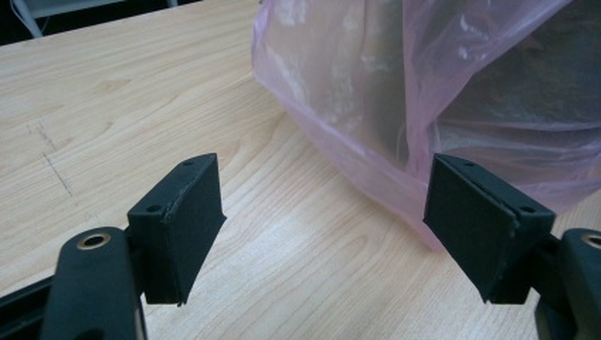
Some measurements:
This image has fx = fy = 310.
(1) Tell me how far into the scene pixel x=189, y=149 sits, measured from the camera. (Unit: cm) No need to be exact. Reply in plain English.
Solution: The camera sees pixel x=189, y=149 at a depth of 25 centimetres.
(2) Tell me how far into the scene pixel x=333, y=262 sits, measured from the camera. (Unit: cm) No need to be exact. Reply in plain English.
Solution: The camera sees pixel x=333, y=262 at a depth of 18 centimetres.
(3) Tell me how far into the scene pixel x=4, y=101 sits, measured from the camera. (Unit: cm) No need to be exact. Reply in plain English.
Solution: The camera sees pixel x=4, y=101 at a depth of 29 centimetres.
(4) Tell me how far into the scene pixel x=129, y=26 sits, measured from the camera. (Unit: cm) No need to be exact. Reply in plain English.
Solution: The camera sees pixel x=129, y=26 at a depth of 43 centimetres.
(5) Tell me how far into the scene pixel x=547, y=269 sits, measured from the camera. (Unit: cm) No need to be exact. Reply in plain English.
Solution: The camera sees pixel x=547, y=269 at a depth of 7 centimetres.
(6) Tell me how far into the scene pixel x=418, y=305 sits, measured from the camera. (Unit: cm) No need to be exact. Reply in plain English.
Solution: The camera sees pixel x=418, y=305 at a depth of 16 centimetres.
